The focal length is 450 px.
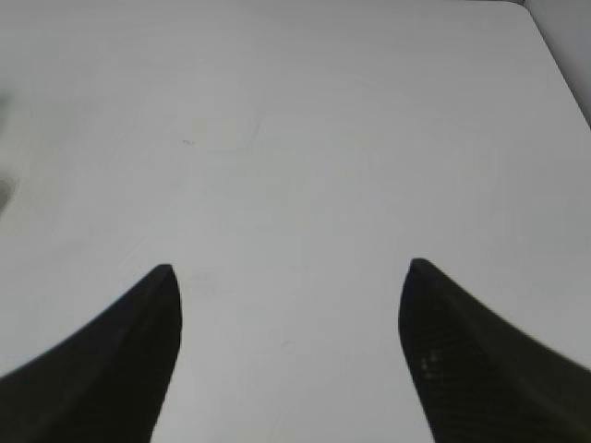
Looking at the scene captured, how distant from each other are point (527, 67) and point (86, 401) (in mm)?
550

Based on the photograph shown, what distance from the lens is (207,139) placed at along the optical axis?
44.8 centimetres

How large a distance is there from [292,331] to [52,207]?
241 millimetres

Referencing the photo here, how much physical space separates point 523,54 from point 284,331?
41.6cm

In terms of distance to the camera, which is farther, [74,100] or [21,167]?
[74,100]

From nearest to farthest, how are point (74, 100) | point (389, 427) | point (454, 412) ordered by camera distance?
point (454, 412) → point (389, 427) → point (74, 100)

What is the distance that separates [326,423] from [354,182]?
0.665 feet

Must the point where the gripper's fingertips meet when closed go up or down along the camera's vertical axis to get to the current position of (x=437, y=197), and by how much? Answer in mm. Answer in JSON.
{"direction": "up", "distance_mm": 32}

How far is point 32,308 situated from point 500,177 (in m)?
0.400

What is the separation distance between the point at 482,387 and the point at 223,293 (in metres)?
0.286

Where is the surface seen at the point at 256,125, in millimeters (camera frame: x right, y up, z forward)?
(-42, 80, 459)

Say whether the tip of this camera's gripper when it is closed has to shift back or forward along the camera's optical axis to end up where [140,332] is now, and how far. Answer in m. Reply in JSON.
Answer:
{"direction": "back", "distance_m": 0.032}

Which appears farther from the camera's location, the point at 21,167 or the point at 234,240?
the point at 21,167

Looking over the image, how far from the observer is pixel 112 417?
7.5cm

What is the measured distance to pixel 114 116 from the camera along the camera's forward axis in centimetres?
47.2

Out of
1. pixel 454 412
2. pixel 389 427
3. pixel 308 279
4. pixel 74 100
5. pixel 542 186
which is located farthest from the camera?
pixel 74 100

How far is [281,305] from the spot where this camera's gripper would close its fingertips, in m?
0.226

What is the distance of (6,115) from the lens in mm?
475

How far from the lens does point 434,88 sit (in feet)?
1.596

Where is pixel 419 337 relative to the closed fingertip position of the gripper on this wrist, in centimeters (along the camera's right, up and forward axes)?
(3.0, -0.6, -1.3)

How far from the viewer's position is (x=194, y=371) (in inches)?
12.35

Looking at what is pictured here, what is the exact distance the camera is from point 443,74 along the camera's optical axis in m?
0.500

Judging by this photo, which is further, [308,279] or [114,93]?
[114,93]

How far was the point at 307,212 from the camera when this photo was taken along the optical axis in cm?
39.2

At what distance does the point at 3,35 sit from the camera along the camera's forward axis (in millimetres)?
568

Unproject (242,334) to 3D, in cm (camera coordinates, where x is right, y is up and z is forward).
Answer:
(-4.0, -9.4, 32.8)

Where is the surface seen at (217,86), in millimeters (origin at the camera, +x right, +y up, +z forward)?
(-88, 130, 498)
